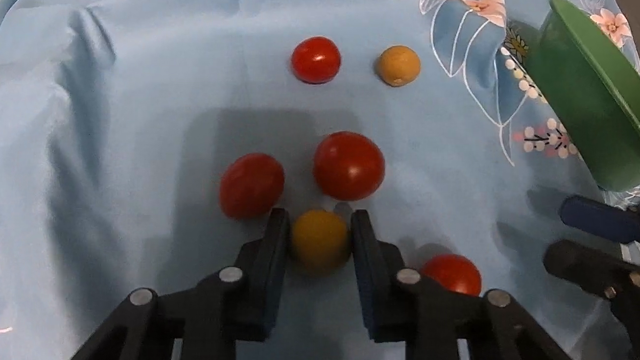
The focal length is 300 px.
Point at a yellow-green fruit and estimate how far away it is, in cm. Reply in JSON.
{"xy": [318, 235], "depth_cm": 10.6}
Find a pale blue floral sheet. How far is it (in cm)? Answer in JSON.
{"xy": [103, 78], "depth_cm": 13.9}
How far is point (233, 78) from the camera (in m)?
0.161
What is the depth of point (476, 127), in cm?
18.4
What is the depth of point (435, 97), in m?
0.190
